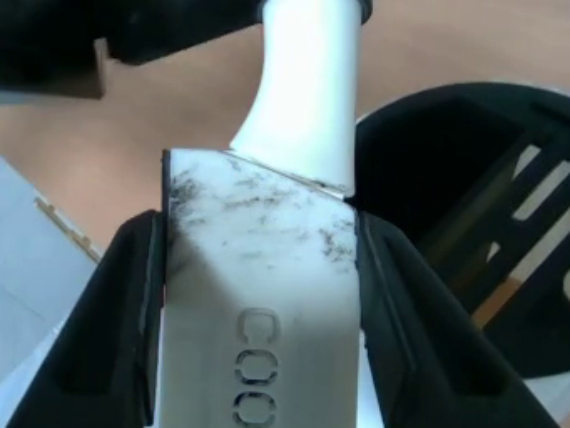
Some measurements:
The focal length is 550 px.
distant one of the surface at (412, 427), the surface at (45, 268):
surface at (45, 268)
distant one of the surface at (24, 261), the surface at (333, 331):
surface at (24, 261)
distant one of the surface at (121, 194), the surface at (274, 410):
surface at (121, 194)
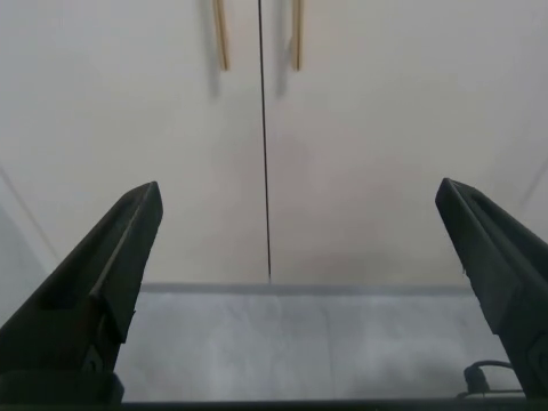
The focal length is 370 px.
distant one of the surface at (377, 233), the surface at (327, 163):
surface at (377, 233)
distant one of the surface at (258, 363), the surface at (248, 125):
surface at (258, 363)
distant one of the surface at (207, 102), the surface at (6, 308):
surface at (6, 308)
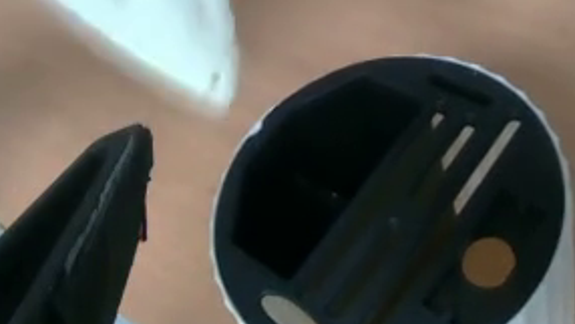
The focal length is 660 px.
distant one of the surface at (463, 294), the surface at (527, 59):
surface at (527, 59)
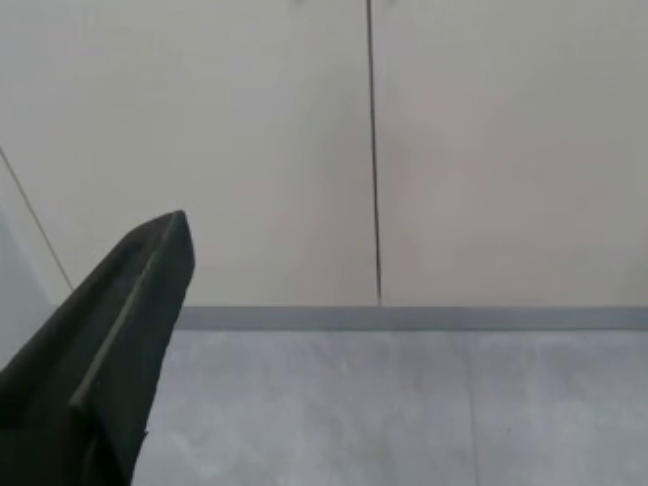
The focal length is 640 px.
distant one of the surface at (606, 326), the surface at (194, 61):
surface at (606, 326)
